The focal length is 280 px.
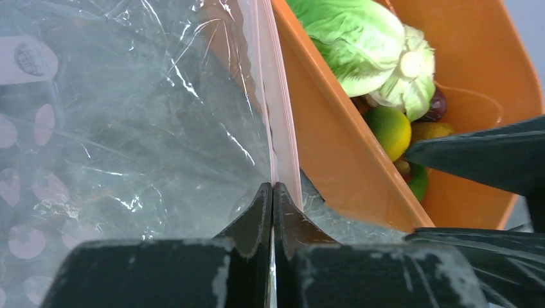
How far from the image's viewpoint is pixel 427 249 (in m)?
0.033

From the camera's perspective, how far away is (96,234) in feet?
0.841

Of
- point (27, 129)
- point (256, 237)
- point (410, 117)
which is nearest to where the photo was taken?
point (256, 237)

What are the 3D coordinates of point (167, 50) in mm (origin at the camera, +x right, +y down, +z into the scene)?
(-120, -115, 303)

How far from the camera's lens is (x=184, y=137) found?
301mm

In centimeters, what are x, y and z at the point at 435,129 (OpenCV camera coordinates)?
(21.3, -3.4, 37.1)

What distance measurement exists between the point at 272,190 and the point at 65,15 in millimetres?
282

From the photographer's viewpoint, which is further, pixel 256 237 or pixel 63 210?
pixel 63 210

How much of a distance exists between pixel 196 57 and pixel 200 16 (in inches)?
2.03

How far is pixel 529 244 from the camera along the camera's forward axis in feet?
0.336

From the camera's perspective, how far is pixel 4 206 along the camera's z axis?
0.753ft

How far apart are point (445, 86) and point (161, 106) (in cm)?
38.3

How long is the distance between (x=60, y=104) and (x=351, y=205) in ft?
0.994

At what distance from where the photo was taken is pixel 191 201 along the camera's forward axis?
0.977ft

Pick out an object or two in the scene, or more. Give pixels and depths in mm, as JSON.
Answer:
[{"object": "green-white cabbage", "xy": [348, 45], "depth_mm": 235}]

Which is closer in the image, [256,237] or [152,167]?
[256,237]

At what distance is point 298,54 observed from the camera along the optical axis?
0.614 ft

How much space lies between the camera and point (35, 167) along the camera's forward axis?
241 millimetres
